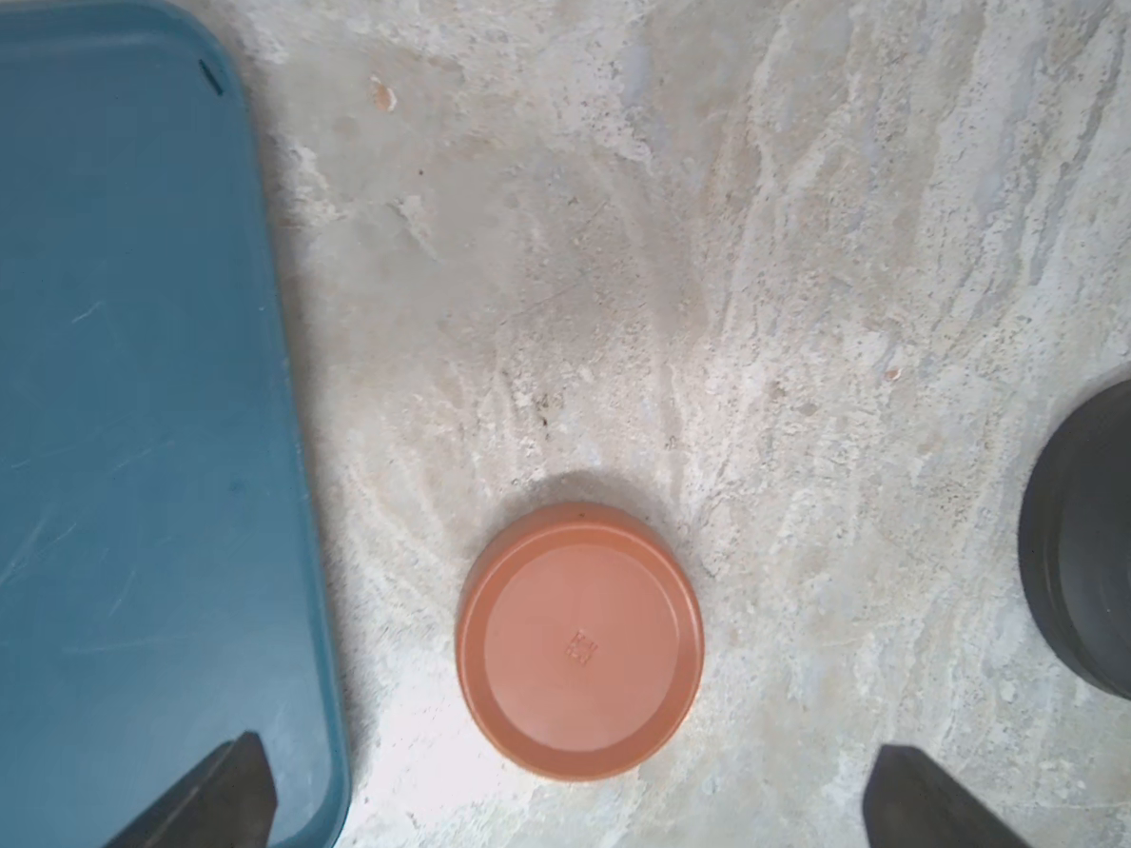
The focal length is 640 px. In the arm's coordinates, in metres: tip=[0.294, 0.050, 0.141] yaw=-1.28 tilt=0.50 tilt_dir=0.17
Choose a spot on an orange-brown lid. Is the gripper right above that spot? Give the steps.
Orange-brown lid: pixel (579, 643)
Going straight down, the gripper lands at: (547, 588)
Offset right in the picture ≈ 0.012 m
Offset up in the picture ≈ -0.017 m
Picture right, in the arm's axes = (cos(yaw), sin(yaw)) = (cos(-1.28), sin(-1.28)) = (0.287, -0.958)
Picture up, in the arm's axes = (-sin(yaw), cos(yaw)) = (0.958, 0.287)
Move = offset right · picture right + offset up · picture up = 0.012 · (0.287, -0.958) + (-0.017) · (0.958, 0.287) = (-0.013, -0.016) m
Target = tip + move = (0.294, 0.050) + (-0.013, -0.016) = (0.281, 0.034) m
Distance to move = √((-0.013)² + (-0.016)²) = 0.021 m
Lined up (within 0.02 m)? 0.021 ≥ 0.02, so no
